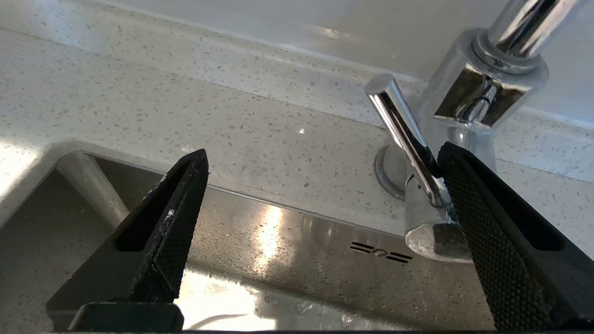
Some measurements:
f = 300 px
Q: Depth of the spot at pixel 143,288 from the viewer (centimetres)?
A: 6.6 centimetres.
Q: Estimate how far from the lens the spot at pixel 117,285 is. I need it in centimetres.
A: 6.3 centimetres.
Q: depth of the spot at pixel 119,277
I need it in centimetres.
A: 6.4 centimetres.
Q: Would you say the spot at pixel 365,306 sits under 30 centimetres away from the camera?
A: No.
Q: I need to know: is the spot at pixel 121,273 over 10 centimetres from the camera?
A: No.
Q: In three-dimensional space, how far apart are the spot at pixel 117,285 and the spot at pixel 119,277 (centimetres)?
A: 0.2 centimetres.
